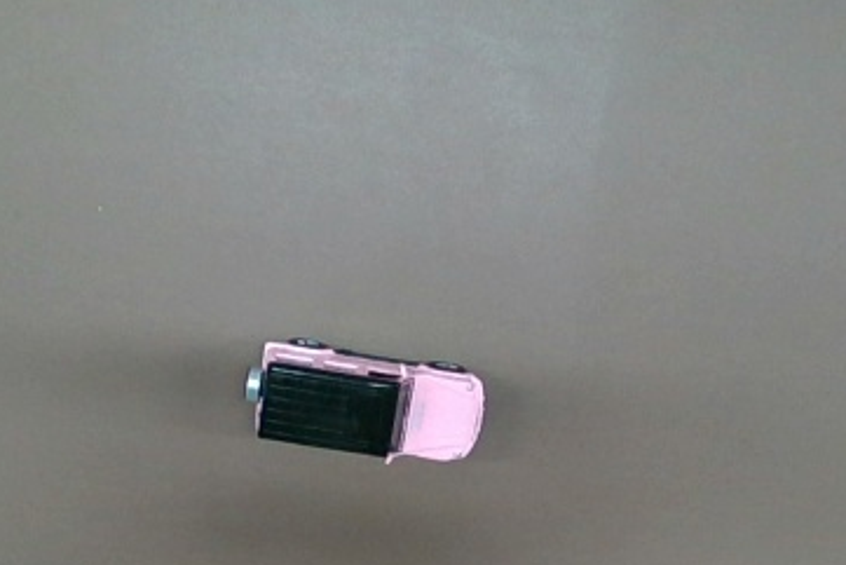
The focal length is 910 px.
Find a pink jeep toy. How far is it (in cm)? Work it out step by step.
Position in the image: (326, 397)
Edges: (246, 381), (482, 423)
Span in pixels = √((482 − 246)² + (423 − 381)²) = 240 px
Real span ≈ 13.0 cm
Distance = focal length × real span ÷ span in pixels = 910 × 13.0 ÷ 240 = 49.3 cm
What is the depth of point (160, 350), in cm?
52.2
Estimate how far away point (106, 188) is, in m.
0.50
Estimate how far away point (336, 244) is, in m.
0.51
